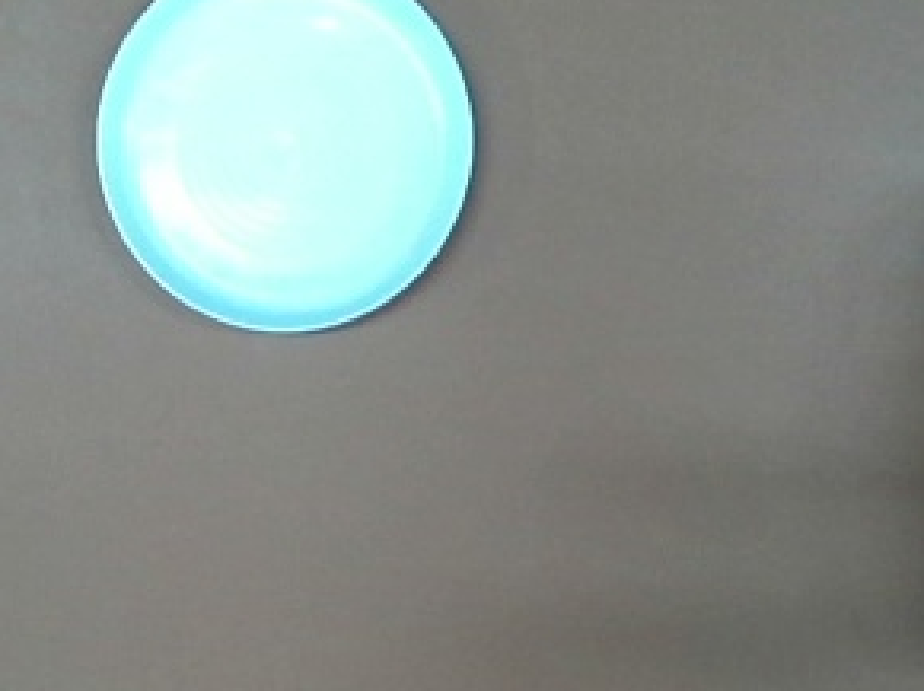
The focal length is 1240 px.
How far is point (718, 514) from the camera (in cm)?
64.1
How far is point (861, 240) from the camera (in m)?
0.623
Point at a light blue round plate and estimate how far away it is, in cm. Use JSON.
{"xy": [281, 119], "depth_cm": 61.6}
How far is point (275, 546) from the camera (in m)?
0.649
